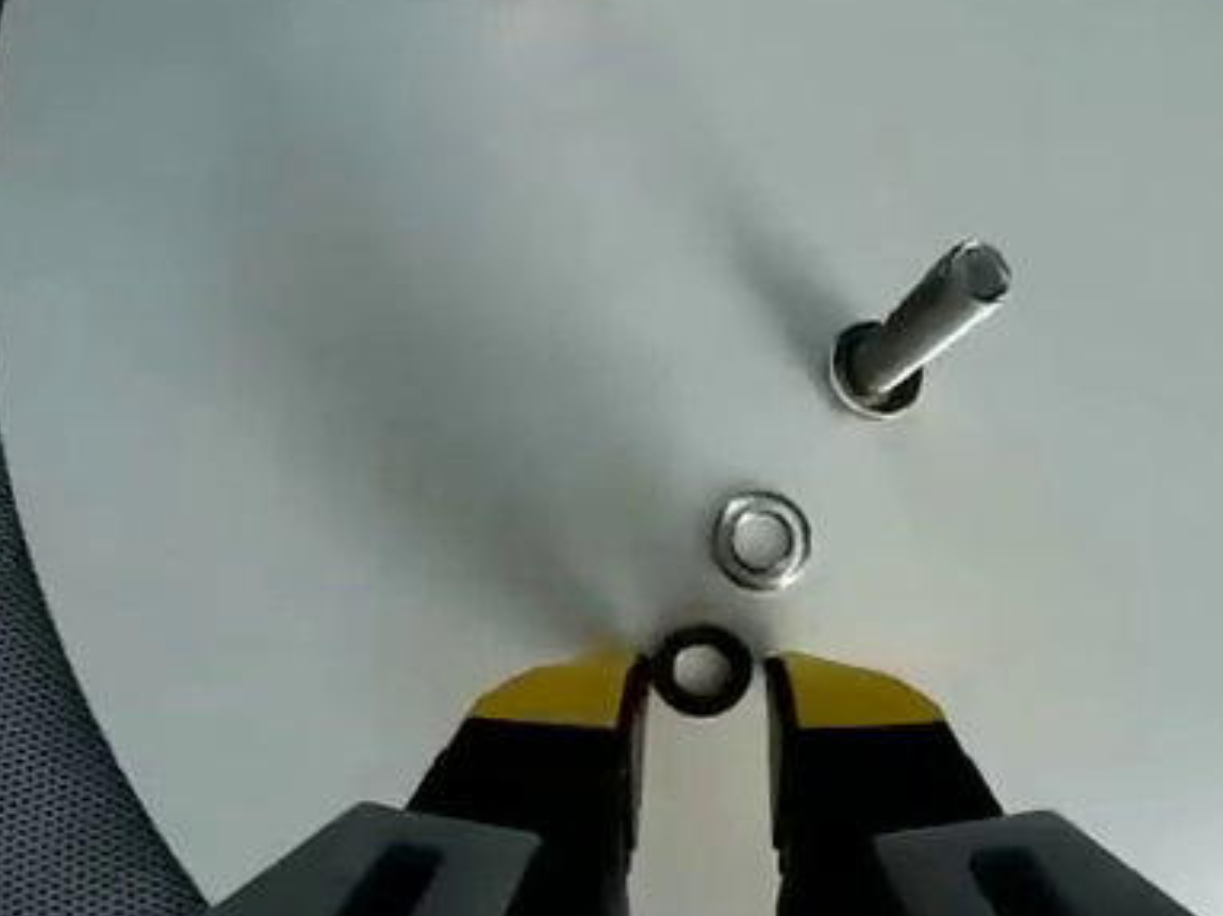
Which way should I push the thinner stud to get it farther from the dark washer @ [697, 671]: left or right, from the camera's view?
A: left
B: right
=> B
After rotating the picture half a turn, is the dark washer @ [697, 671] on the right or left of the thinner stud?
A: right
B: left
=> A
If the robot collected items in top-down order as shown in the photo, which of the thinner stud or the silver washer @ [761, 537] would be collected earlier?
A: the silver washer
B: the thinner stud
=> B
